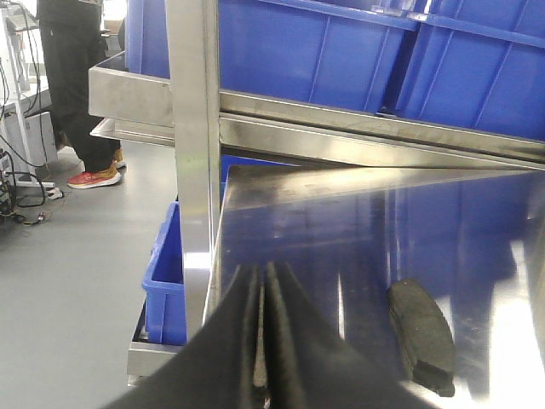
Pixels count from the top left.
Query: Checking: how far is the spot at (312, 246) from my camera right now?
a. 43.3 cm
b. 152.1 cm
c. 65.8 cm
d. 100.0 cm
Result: a.
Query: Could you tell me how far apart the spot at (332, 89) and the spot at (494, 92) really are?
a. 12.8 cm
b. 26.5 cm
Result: b.
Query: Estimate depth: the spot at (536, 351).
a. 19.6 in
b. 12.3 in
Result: b.
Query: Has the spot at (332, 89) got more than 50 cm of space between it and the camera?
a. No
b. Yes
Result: b.
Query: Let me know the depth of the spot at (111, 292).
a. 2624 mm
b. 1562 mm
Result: b.
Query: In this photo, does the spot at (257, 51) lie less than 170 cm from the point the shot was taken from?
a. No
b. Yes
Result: b.
